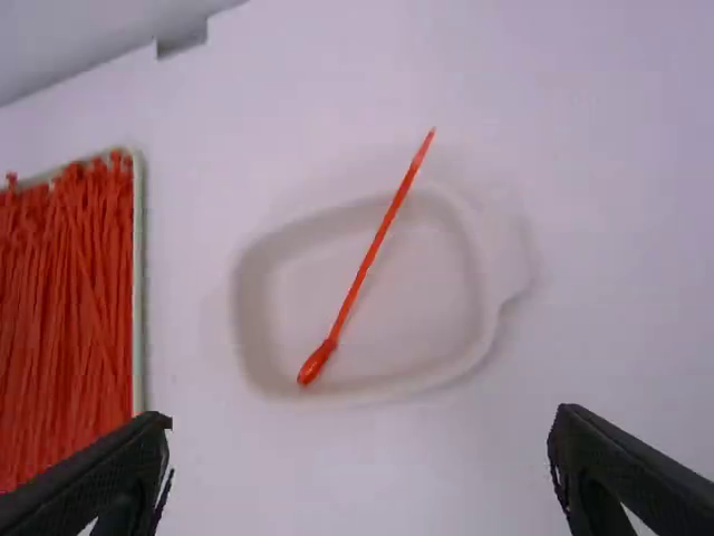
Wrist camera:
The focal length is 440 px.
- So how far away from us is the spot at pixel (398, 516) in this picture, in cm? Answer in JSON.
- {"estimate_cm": 29.7}
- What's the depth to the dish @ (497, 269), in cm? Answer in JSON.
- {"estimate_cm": 28.4}
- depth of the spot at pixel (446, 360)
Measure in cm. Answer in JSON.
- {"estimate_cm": 30.8}
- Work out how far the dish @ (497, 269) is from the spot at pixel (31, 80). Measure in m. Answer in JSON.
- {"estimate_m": 0.600}
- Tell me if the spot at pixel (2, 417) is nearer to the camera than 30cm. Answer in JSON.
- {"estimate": false}
